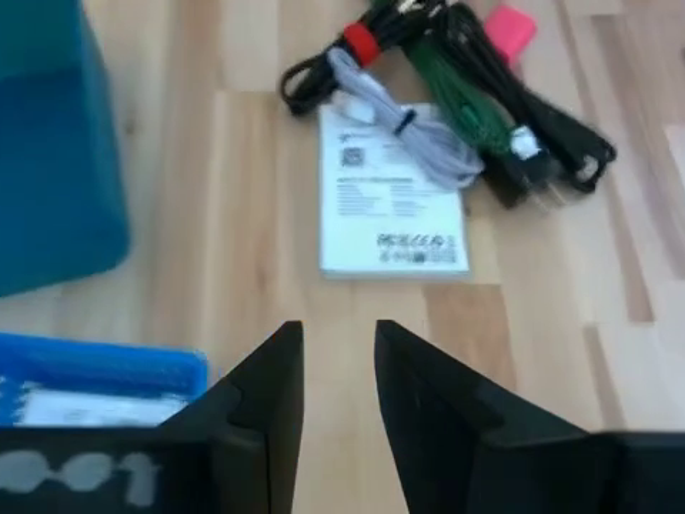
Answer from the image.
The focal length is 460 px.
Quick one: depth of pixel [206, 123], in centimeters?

I'd say 31.3 cm.

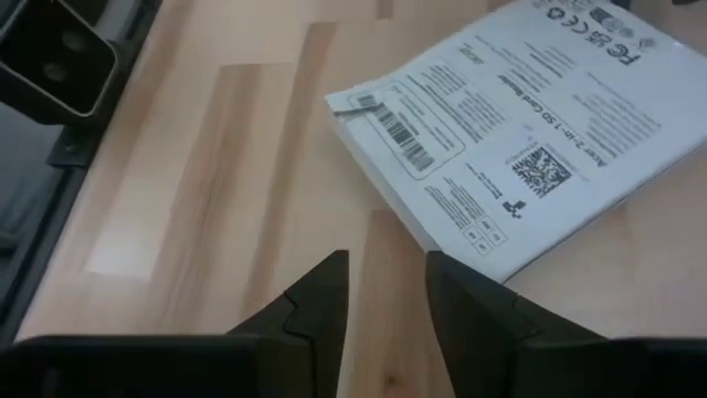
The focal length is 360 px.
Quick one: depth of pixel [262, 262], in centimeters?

I'd say 14.3 cm.

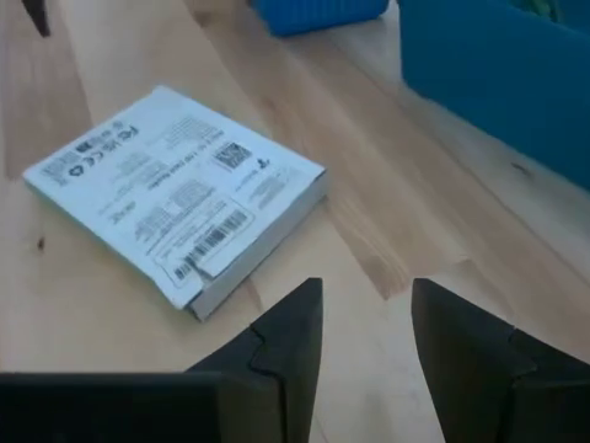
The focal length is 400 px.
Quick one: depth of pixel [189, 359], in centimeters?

I'd say 15.3 cm.

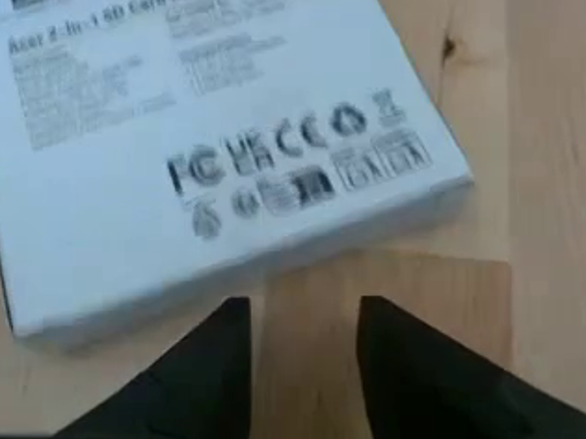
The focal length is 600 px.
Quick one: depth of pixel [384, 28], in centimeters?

I'd say 12.6 cm.

